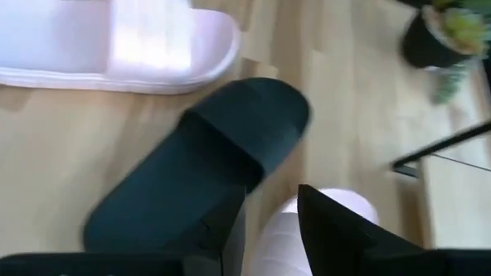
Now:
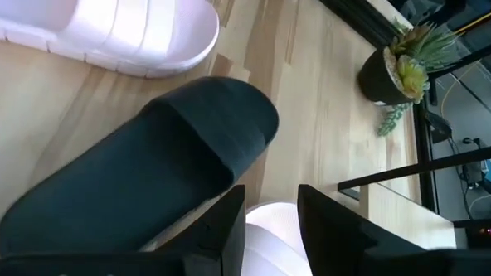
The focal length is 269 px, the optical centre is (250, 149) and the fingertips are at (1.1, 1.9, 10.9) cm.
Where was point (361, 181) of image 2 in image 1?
[414, 157]
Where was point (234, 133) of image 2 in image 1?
[263, 131]
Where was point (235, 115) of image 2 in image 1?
[261, 112]
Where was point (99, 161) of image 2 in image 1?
[149, 172]
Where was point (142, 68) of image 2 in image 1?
[174, 86]
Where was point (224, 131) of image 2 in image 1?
[251, 129]
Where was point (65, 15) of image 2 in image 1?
[103, 56]
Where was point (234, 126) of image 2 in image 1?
[261, 123]
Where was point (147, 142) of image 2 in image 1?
[185, 150]
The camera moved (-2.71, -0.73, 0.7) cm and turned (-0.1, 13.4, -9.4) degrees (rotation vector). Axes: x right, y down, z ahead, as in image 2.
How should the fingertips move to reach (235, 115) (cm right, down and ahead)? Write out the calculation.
In image 1: (261, 112)
Lens distortion: small
Without the rotation = (261, 112) rotated by (0.1, -13.4, 9.4) degrees = (204, 108)
Shift in x = 204 − 235 = -31 px
Pixels from centre = 204 − 250 = -46 px
Depth = (focal length × move right − pixels from centre × move ahead) ÷ shift = (269 × (-2.71) − (-46) × 0.7) ÷ (-31) = (-728.99 − (-32.2)) ÷ (-31) = -696.79 ÷ (-31) = 22.5 cm
Right of the camera = (x − centre x) × depth ÷ focal length = (235 − 250) × 22.5 ÷ 269 = -1.3 cm
Down from the camera = (y − centre y) × depth ÷ focal length = (115 − 149) × 22.5 ÷ 269 = -2.8 cm
Offset = (right, down, depth) − fingertips = (-1.3, -2.8, 22.5) − (1.1, 1.9, 10.9) = (-2.4, -4.7, 11.6) cm
Would the fingertips close on that exact spot? no
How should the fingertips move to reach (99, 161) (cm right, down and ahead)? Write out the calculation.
In image 1: (149, 172)
Lens distortion: small
Without the rotation = (149, 172) rotated by (0.1, -13.4, 9.4) degrees = (66, 150)
Shift in x = 66 − 99 = -33 px
Pixels from centre = 66 − 250 = -184 px
Depth = (focal length × move right − pixels from centre × move ahead) ÷ shift = (269 × (-2.71) − (-184) × 0.7) ÷ (-33) = (-728.99 − (-128.8)) ÷ (-33) = -600.19 ÷ (-33) = 18.2 cm
Right of the camera = (x − centre x) × depth ÷ focal length = (99 − 250) × 18.2 ÷ 269 = -10.2 cm
Down from the camera = (y − centre y) × depth ÷ focal length = (161 − 149) × 18.2 ÷ 269 = 0.8 cm
Offset = (right, down, depth) − fingertips = (-10.2, 0.8, 18.2) − (1.1, 1.9, 10.9) = (-11.3, -1.1, 7.3) cm
Would the fingertips close on that exact spot? no
